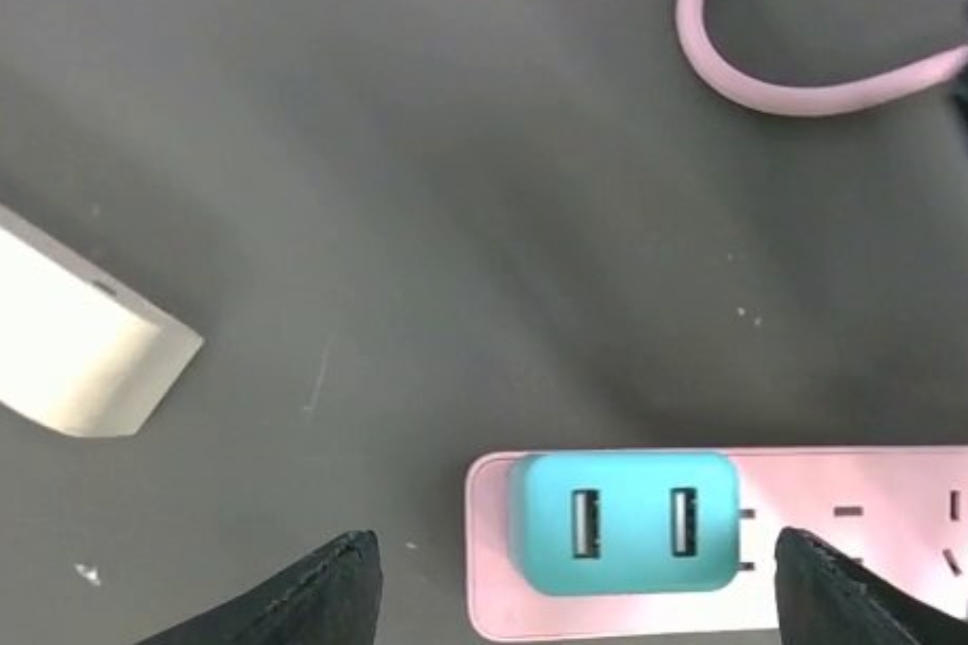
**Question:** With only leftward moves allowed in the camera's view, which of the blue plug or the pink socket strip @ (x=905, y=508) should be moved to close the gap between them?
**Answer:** The pink socket strip.

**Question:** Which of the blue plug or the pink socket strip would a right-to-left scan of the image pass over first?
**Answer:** The pink socket strip.

